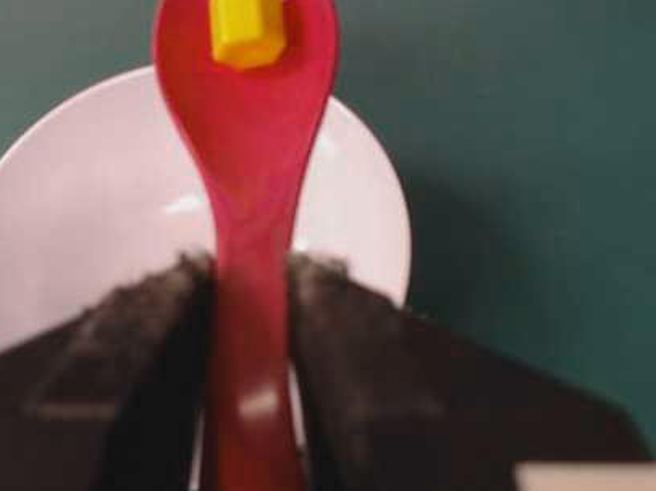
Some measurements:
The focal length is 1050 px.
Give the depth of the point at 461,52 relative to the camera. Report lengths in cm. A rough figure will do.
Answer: 43 cm
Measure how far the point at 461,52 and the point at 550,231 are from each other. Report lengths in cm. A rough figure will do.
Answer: 9 cm
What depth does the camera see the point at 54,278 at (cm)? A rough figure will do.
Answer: 38 cm
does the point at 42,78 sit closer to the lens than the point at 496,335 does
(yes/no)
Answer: No
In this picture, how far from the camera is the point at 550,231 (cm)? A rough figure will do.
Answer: 39 cm
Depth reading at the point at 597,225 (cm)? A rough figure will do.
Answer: 39 cm
